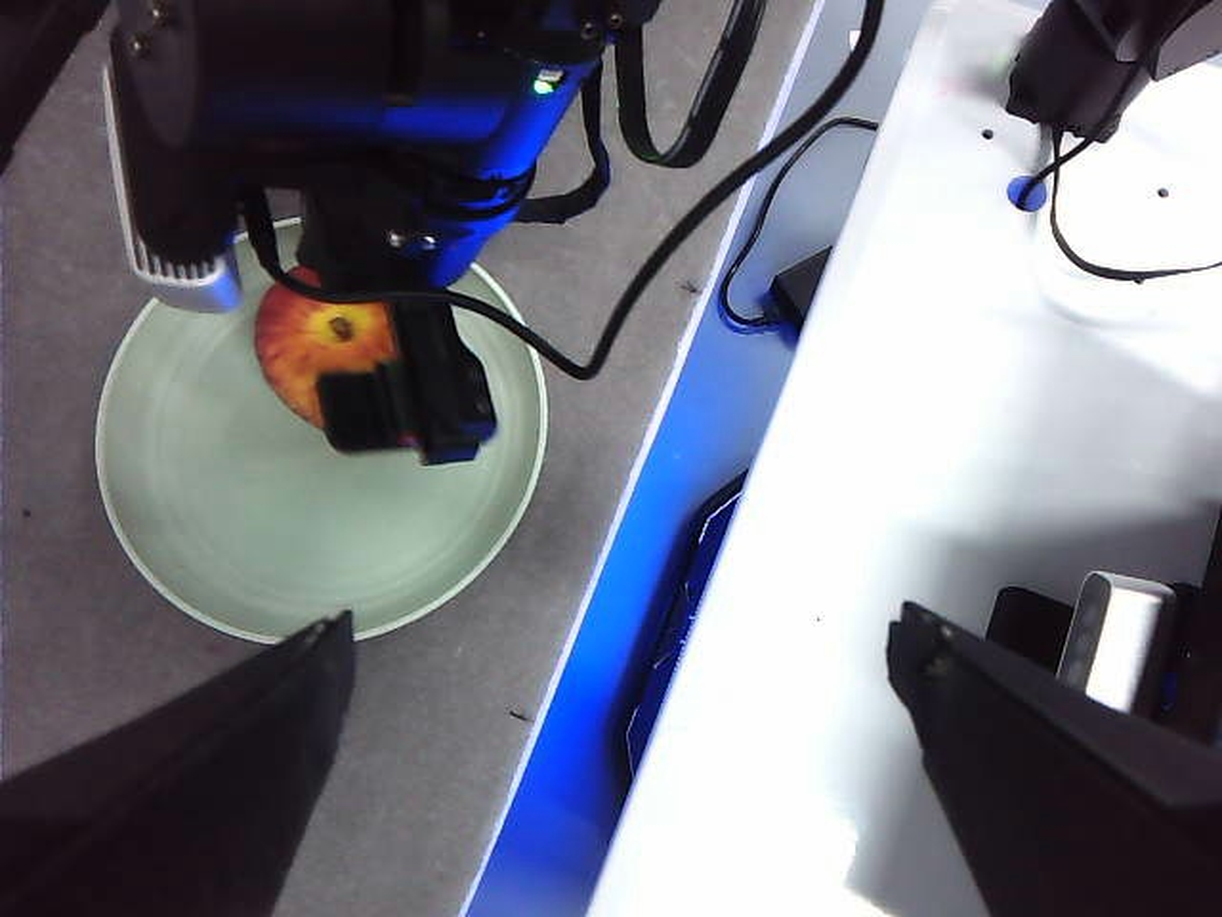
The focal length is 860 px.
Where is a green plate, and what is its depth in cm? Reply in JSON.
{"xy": [264, 530], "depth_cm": 40.2}
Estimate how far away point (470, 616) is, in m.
0.40
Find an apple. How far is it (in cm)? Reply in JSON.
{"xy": [308, 339], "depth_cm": 38.7}
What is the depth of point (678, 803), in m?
0.38
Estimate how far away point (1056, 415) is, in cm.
41.8
